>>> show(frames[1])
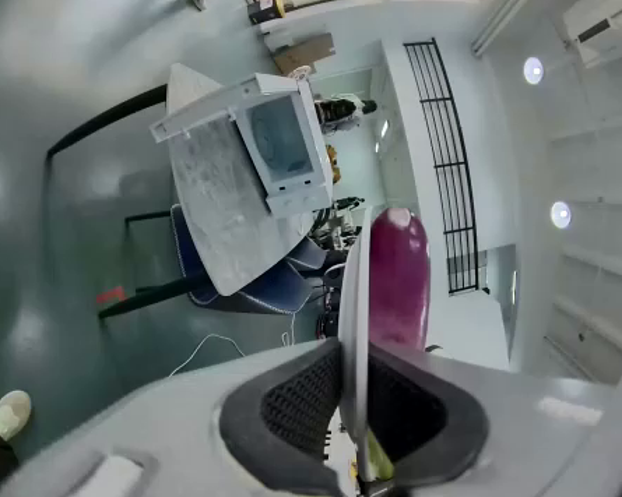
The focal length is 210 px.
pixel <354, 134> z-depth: 5.96 m
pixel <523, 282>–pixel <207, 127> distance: 6.08 m
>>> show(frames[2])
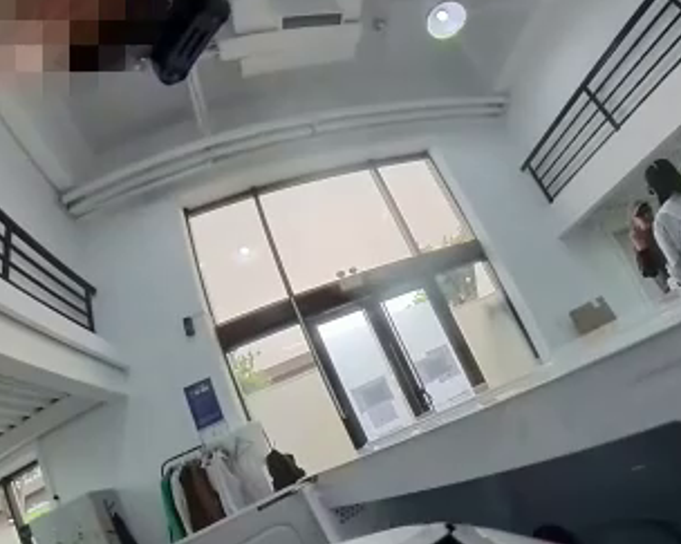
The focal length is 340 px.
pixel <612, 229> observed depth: 4.24 m
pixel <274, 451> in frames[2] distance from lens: 2.79 m
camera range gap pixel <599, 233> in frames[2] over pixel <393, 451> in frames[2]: 4.05 m
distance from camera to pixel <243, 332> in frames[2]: 3.84 m
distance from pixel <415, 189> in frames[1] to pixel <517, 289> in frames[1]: 3.60 m
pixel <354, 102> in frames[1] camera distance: 2.08 m
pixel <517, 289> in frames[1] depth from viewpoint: 3.55 m
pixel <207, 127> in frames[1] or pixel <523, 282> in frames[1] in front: Pixel <207, 127> in frames[1]
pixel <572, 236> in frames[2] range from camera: 4.17 m
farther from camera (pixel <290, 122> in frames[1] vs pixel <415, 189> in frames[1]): Pixel <415, 189> in frames[1]
